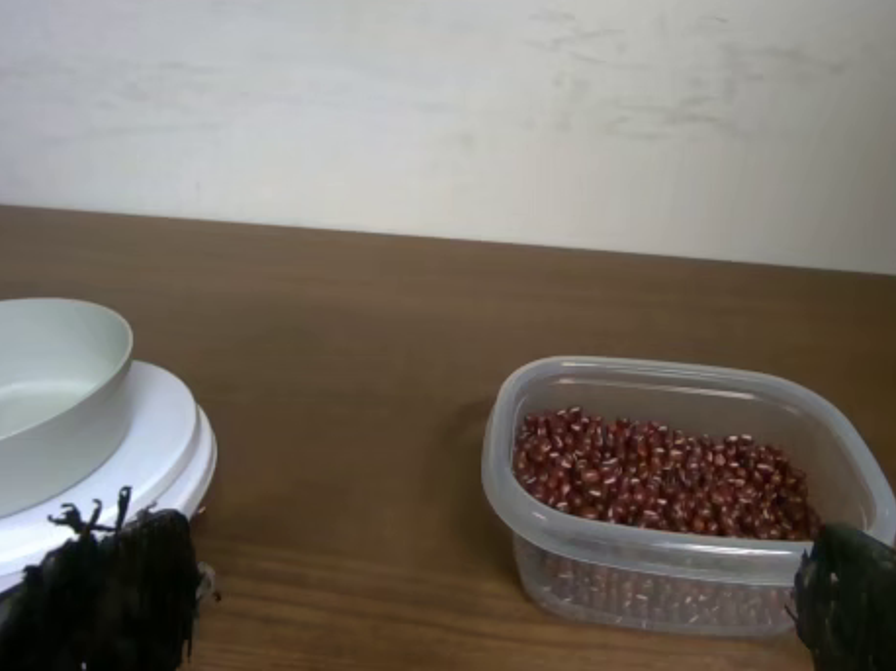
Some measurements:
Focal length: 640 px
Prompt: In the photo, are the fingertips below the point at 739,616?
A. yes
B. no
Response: B. no

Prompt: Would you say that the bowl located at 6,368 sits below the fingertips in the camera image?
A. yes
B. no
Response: B. no

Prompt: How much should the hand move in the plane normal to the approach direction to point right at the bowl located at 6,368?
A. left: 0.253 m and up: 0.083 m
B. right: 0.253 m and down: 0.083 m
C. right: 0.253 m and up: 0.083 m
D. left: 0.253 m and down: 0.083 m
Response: D. left: 0.253 m and down: 0.083 m

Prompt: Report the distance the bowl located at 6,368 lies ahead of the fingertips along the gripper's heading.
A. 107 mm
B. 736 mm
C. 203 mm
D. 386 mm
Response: C. 203 mm

